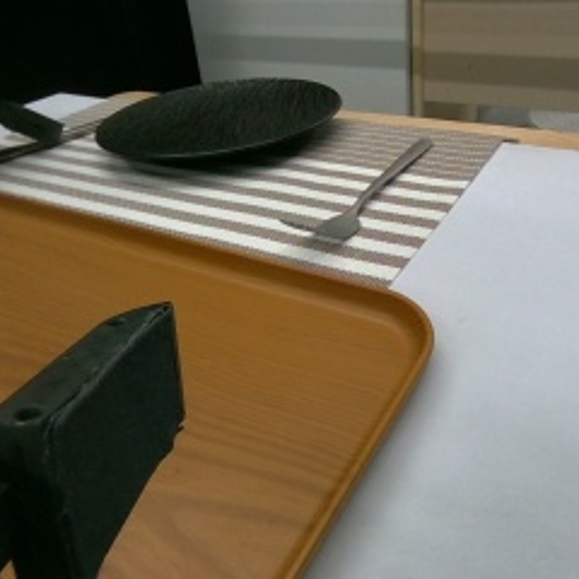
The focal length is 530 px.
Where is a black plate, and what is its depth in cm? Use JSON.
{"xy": [215, 119], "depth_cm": 47.6}
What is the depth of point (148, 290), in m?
0.269
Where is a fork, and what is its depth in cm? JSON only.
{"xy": [336, 227], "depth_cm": 31.3}
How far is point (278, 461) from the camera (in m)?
0.180
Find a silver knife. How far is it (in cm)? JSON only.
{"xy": [83, 129], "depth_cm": 51.0}
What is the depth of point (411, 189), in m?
0.353
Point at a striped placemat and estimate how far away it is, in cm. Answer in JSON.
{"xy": [218, 203], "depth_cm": 35.4}
